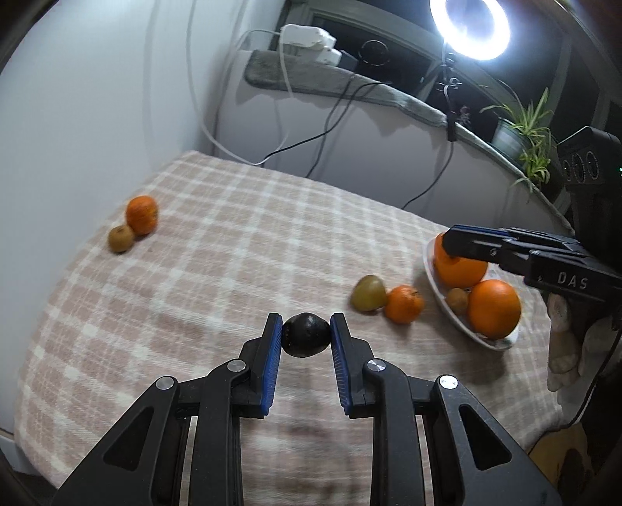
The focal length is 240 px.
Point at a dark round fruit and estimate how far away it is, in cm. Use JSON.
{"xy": [305, 336], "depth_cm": 11.0}
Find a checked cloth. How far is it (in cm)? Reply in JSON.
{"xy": [241, 249], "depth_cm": 22.7}
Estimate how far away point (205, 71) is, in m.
0.294
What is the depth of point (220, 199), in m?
0.276
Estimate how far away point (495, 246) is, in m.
0.115
